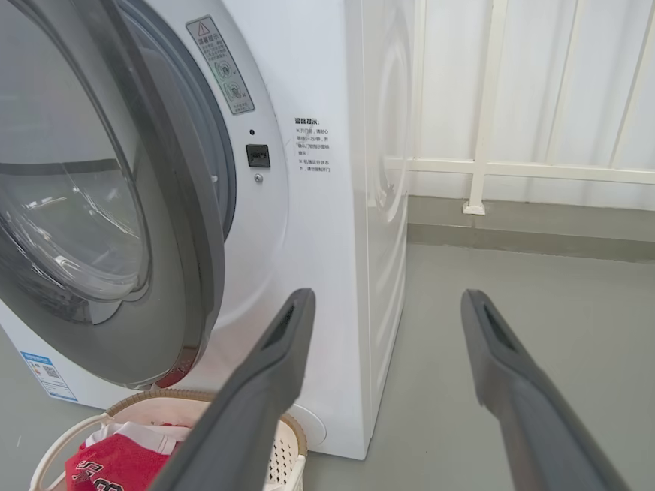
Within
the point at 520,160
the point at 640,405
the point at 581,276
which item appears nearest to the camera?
the point at 640,405

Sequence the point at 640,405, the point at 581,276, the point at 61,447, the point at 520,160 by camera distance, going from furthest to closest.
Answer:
the point at 520,160 → the point at 581,276 → the point at 640,405 → the point at 61,447

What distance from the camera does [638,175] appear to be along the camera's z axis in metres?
0.932

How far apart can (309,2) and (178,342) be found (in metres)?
0.284

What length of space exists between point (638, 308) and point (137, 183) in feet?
3.300

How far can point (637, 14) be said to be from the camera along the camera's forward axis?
0.828 meters

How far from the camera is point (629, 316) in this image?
74.8 centimetres

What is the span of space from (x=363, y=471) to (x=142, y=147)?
0.508 m

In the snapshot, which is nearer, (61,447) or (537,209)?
(61,447)

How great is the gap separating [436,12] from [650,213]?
92.4 cm

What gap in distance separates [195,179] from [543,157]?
1.116 m

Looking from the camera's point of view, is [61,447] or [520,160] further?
[520,160]

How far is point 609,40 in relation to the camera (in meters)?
0.871

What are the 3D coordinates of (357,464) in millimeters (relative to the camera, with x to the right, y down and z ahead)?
(42, 318, 533)

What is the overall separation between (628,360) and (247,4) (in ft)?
2.756

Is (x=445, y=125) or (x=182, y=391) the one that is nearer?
(x=182, y=391)

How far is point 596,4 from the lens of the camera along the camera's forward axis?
84.4 centimetres

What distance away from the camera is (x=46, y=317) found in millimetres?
481

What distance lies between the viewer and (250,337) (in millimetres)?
452

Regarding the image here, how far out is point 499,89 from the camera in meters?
1.001

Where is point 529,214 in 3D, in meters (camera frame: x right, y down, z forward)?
(0.644, -0.099, 1.110)

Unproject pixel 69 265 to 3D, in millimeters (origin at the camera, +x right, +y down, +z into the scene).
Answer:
(-305, 23, 465)

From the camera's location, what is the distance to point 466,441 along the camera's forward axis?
543 millimetres
